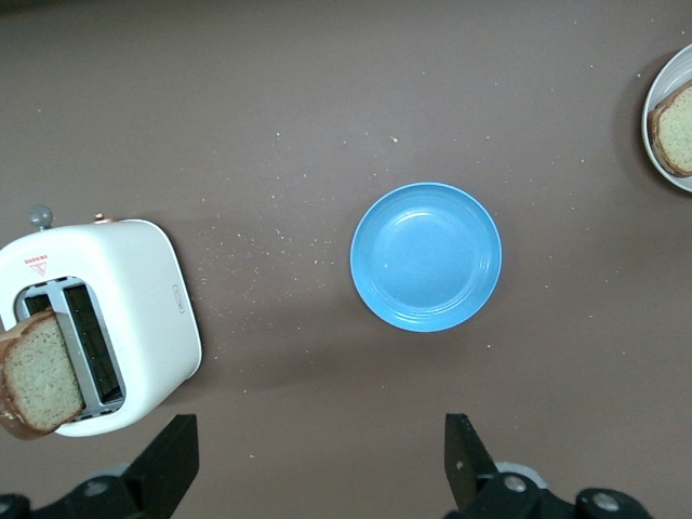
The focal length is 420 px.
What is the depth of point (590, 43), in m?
0.535
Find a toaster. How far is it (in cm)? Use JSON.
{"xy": [106, 275], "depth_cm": 42.1}
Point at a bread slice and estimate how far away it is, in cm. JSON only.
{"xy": [39, 386], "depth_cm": 39.0}
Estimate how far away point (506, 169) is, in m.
0.557
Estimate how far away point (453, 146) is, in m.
0.554
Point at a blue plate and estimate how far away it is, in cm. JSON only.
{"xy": [426, 249], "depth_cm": 56.4}
